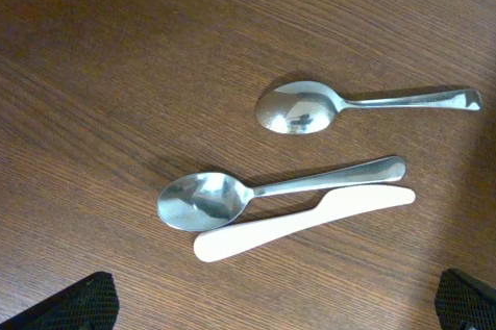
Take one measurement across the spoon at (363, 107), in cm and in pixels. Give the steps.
True size ≈ 18.9 cm
Edges: (256, 107), (479, 107)
Size in the image = 479 − 256 = 223 px
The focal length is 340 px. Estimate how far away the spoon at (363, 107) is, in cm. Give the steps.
Distance from the camera = focal length × true size / size in the image = 340 × 18.9 / 223 = 28.8 cm
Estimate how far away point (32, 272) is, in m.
0.235
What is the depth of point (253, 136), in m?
0.264
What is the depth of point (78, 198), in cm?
24.5
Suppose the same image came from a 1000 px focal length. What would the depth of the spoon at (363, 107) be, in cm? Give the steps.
Distance from the camera = focal length × true size / size in the image = 1000 × 18.9 / 223 = 84.8 cm
